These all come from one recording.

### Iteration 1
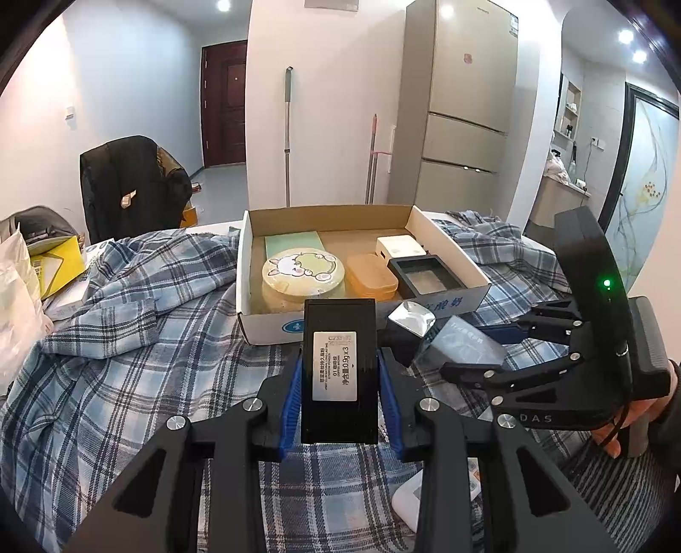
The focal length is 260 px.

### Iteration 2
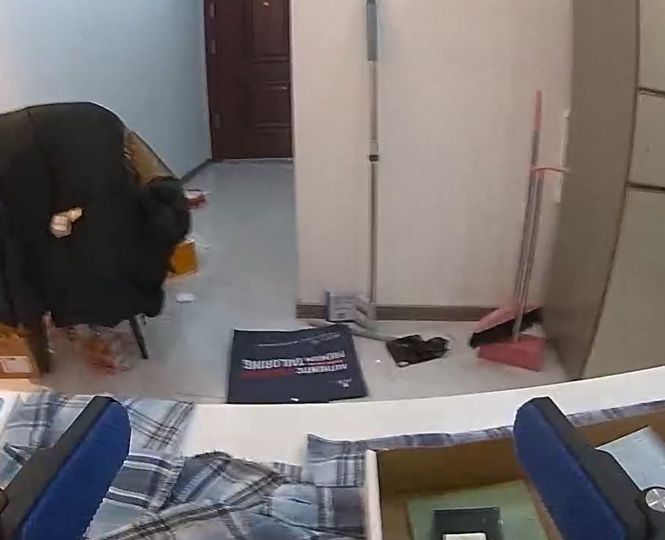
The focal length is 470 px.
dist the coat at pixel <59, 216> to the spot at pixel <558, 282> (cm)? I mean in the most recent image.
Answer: 159.9 cm
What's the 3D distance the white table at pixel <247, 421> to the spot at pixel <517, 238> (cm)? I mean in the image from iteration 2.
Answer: 147.3 cm
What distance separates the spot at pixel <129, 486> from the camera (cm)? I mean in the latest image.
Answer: 22.0 cm
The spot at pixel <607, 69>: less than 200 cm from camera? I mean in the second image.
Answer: yes
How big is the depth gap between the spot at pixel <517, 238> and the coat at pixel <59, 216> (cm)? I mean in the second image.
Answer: 46.9 cm
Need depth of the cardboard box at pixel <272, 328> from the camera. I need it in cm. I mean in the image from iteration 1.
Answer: 19.2 cm
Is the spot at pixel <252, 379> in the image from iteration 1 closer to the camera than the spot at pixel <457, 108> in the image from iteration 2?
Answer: yes
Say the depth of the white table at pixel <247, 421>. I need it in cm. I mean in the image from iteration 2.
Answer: 30.4 cm
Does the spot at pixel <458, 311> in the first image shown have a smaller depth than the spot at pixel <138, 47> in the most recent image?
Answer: yes
